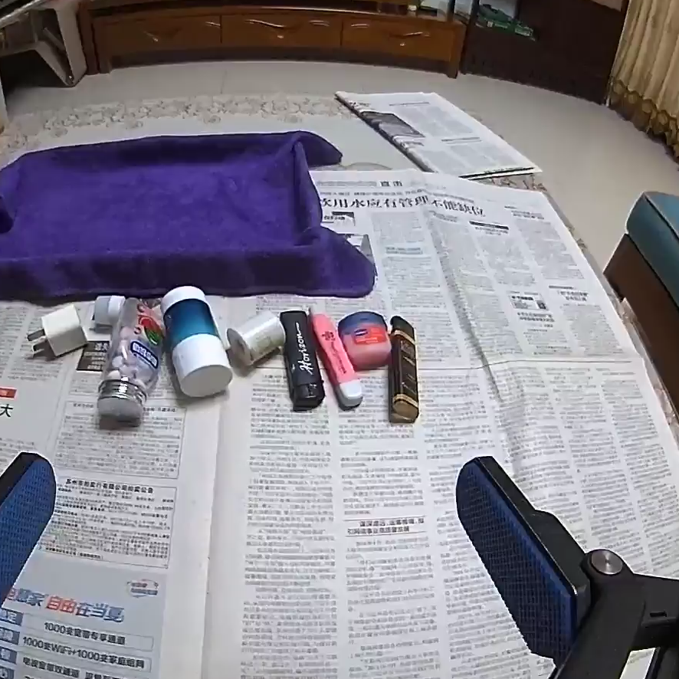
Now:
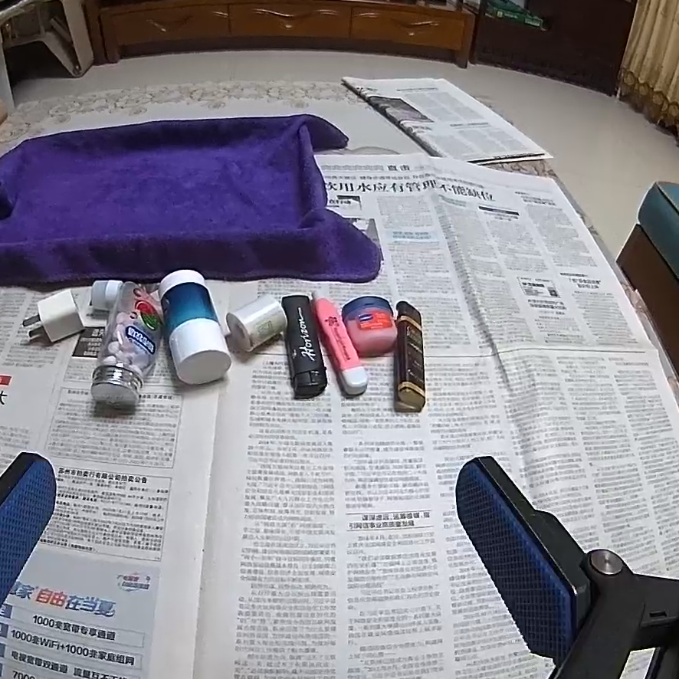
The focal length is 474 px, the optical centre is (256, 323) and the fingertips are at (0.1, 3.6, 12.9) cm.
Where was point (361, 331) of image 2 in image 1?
[356, 345]
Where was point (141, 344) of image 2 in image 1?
[145, 359]
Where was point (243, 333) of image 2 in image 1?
[243, 348]
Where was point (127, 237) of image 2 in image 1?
[129, 254]
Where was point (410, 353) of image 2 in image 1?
[404, 366]
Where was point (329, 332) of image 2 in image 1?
[325, 347]
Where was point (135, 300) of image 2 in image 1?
[138, 315]
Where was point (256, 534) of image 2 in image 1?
[259, 541]
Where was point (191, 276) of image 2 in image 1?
[193, 292]
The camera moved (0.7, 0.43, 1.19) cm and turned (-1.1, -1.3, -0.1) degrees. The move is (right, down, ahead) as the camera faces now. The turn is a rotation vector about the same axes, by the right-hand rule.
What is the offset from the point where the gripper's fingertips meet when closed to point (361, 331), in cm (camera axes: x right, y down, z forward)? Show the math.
Match in image 1: (356, 345)
Lens distortion: small
Corrected for the turn = (356, 345) rotated by (1.1, 1.3, 0.1) degrees = (367, 336)
Shift in x = 367 - 361 = 6 px, too small to triangulate
Depth ~ 31.3 cm
Right of the camera ~ 7.1 cm
Down from the camera ~ 0.5 cm
From the fingertips = (right, down, depth) - fingertips = (7.1, 0.5, 31.3) - (0.1, 3.6, 12.9) = (7.0, -3.1, 18.4) cm
Would the fingertips close on that exact spot? no
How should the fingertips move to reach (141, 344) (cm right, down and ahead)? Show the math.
Match in image 1: (145, 359)
Lens distortion: small
Corrected for the turn = (145, 359) rotated by (1.1, 1.3, 0.1) degrees = (156, 350)
Shift in x = 156 - 141 = 15 px
Pixels from centre = 156 - 256 = -100 px
Depth = (focal length * move right - pixels from centre * move ahead) / shift = (474 * 0.7 - (-100) * 1.19) / 15 = (331.8 - (-119)) / 15 = 450.8 / 15 = 30.1 cm
Right of the camera = (x - centre x) * depth / focal length = (141 - 256) * 30.1 / 474 = -7.3 cm
Down from the camera = (y - centre y) * depth / focal length = (344 - 323) * 30.1 / 474 = 1.3 cm
From the fingertips = (right, down, depth) - fingertips = (-7.3, 1.3, 30.1) - (0.1, 3.6, 12.9) = (-7.4, -2.3, 17.2) cm
Would the fingertips close on that exact spot? no
